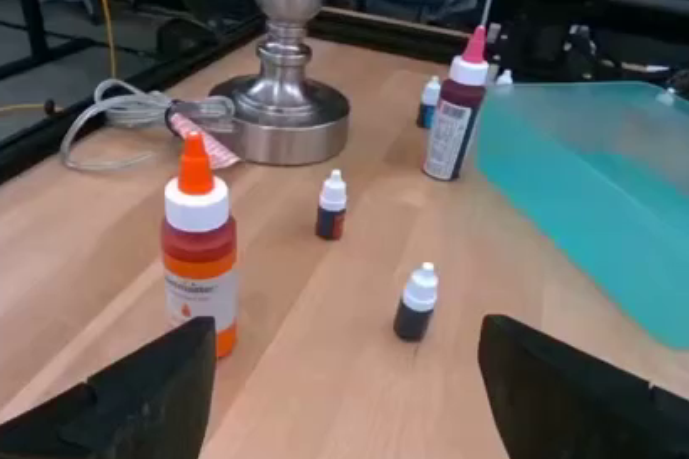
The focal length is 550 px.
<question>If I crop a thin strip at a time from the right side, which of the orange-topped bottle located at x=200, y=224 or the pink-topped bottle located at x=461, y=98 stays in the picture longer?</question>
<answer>The orange-topped bottle</answer>
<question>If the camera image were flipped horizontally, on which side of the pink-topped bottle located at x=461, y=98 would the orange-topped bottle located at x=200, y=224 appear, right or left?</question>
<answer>Right</answer>
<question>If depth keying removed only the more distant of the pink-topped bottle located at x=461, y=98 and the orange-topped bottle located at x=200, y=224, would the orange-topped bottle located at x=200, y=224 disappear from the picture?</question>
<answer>No</answer>
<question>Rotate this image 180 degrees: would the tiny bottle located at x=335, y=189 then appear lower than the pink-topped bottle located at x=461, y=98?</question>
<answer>No</answer>
